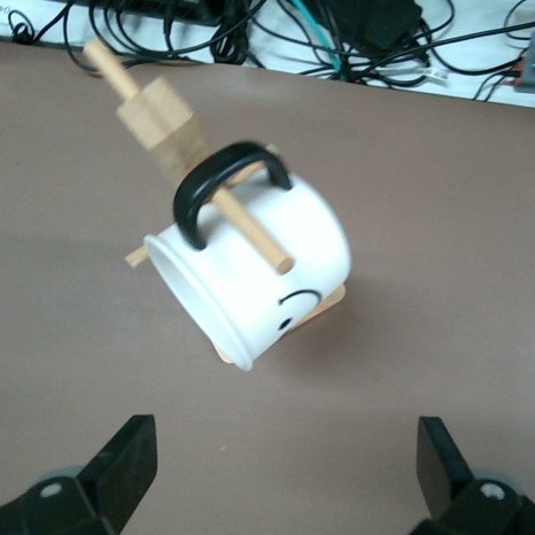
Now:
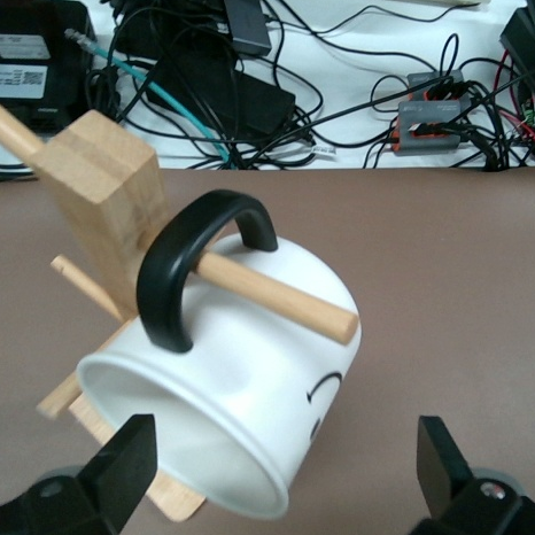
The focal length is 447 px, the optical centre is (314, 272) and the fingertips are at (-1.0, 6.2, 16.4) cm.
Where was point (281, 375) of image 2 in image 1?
[259, 282]
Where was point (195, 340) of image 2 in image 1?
[209, 242]
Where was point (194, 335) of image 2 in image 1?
[209, 239]
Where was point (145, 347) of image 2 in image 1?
[177, 239]
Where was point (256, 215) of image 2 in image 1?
[270, 163]
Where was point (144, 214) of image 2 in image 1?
[187, 152]
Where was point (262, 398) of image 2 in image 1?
[241, 294]
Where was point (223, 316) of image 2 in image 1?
[231, 230]
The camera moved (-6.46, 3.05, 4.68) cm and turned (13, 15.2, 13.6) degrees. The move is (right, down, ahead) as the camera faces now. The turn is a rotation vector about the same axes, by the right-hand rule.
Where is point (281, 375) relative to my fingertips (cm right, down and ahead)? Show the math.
In image 1: (259, 282)
Lens distortion: small
With the camera's turn undone = (259, 282) rotated by (-13, -15.2, -13.6) degrees = (145, 419)
Shift in x = 145 - 281 = -136 px
Pixels from centre = 145 - 314 = -169 px
Depth = (focal length × move right - pixels from centre × move ahead) / shift = (447 × (-6.46) - (-169) × 4.68) / (-136) = (-2887.62 - (-790.92)) / (-136) = -2096.7 / (-136) = 15.4 cm
Right of the camera = (x - centre x) × depth / focal length = (281 - 314) × 15.4 / 447 = -1.1 cm
Down from the camera = (y - centre y) × depth / focal length = (375 - 272) × 15.4 / 447 = 3.5 cm
From the fingertips = (right, down, depth) - fingertips = (-1.1, 3.5, 15.4) - (-1.0, 6.2, 16.4) = (-0.1, -2.7, -1.0) cm
Would closing now pinch that exact spot? no
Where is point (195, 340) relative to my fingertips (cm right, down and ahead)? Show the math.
In image 1: (209, 242)
Lens distortion: small
With the camera's turn undone = (209, 242) rotated by (-13, -15.2, -13.6) degrees = (78, 390)
Shift in x = 78 - 195 = -117 px
Pixels from centre = 78 - 314 = -236 px
Depth = (focal length × move right - pixels from centre × move ahead) / shift = (447 × (-6.46) - (-236) × 4.68) / (-117) = (-2887.62 - (-1104.48)) / (-117) = -1783.14 / (-117) = 15.2 cm
Right of the camera = (x - centre x) × depth / focal length = (195 - 314) × 15.2 / 447 = -4.0 cm
Down from the camera = (y - centre y) × depth / focal length = (340 - 272) × 15.2 / 447 = 2.3 cm
From the fingertips = (right, down, depth) - fingertips = (-4.0, 2.3, 15.2) - (-1.0, 6.2, 16.4) = (-3.0, -3.9, -1.2) cm
Would closing now pinch that exact spot? no
